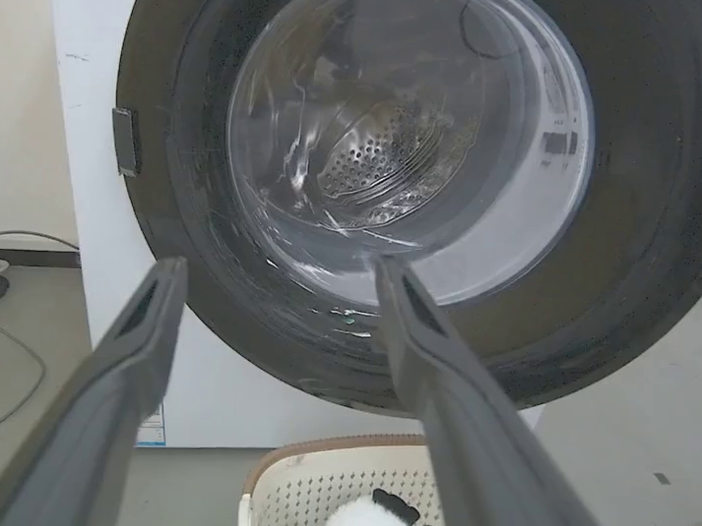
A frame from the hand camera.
Can you tell me whether point [268, 268] or point [592, 416] is closer to the camera?
[A] point [592, 416] [B] point [268, 268]
Answer: B
Can you tell me whether point [176, 130] or point [448, 262] is closer to the camera?
[A] point [176, 130] [B] point [448, 262]
Answer: A
Can you tell me whether point [368, 203] or point [414, 20] is closer to the camera?
[A] point [368, 203] [B] point [414, 20]
Answer: B
how far point [243, 243] from point [592, 416]
[A] 71 cm [B] 39 cm
Answer: A
